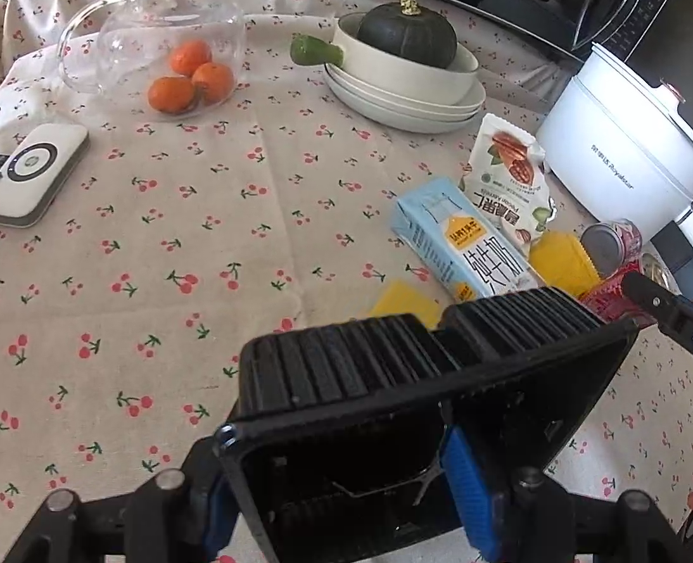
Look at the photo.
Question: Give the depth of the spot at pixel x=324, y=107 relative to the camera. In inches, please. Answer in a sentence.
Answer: That's 13.5 in.

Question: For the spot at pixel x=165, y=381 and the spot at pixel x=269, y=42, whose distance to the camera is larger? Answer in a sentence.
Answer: It would be the spot at pixel x=269, y=42.

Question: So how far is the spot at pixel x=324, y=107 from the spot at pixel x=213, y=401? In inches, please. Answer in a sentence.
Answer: It's about 11.1 in.

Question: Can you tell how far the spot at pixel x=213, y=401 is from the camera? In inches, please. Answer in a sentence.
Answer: That's 7.0 in.

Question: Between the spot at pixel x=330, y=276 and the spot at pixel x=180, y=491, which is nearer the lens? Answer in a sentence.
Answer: The spot at pixel x=180, y=491 is nearer.

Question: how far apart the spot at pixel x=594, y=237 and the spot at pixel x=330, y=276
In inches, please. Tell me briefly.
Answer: approx 10.6 in

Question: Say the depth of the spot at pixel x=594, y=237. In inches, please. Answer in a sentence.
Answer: Its depth is about 12.8 in.

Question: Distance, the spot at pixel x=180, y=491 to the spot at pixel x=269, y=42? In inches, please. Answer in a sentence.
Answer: I'd say 17.3 in.

